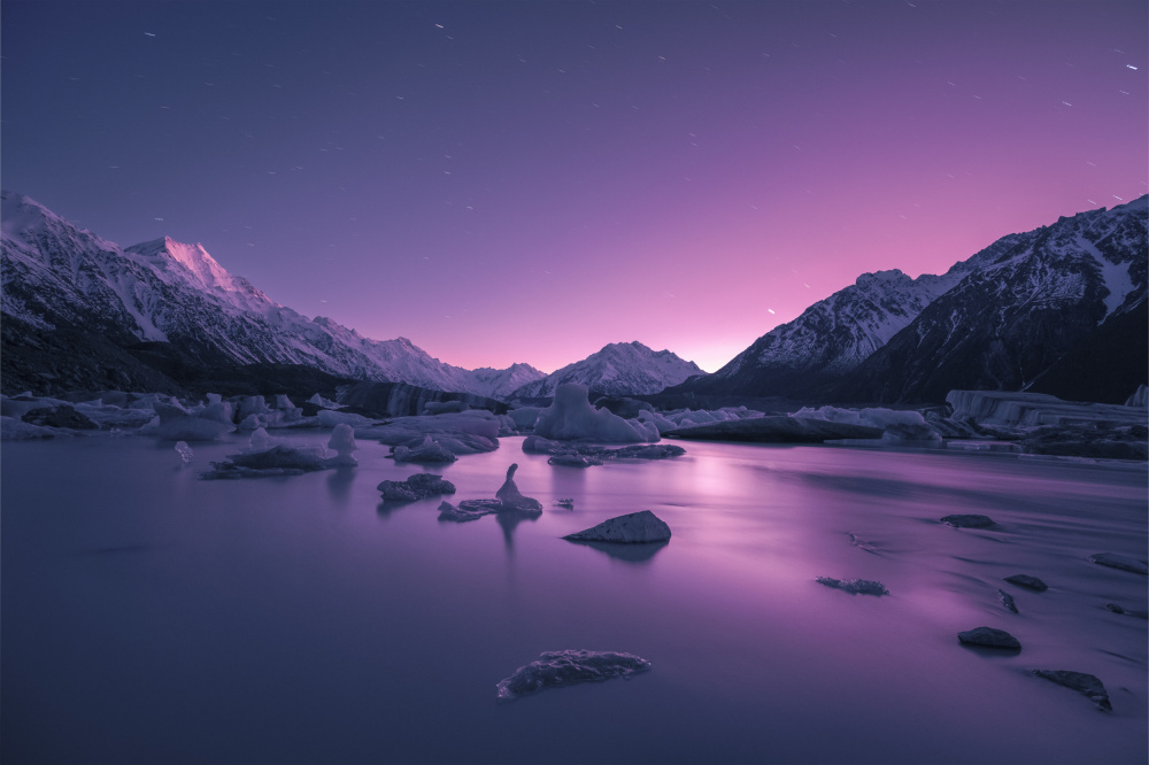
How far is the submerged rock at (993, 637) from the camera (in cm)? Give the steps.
Edge pixels: (957, 634), (1019, 642)
Physical size ≈ 28.7 cm
Apparent size = √((1019 − 957)² + (642 − 634)²) = 63 px
Focal length ≈ 510 px
Distance from the camera = focal length × physical size / apparent size = 510 × 28.7 / 63 = 232.3 cm
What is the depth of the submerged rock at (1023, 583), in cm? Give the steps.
Edge pixels: (1004, 577), (1048, 588)
Physical size ≈ 28.5 cm
Apparent size = √((1048 − 1004)² + (588 − 577)²) = 45 px
Distance from the camera = focal length × physical size / apparent size = 510 × 28.5 / 45 = 323.0 cm
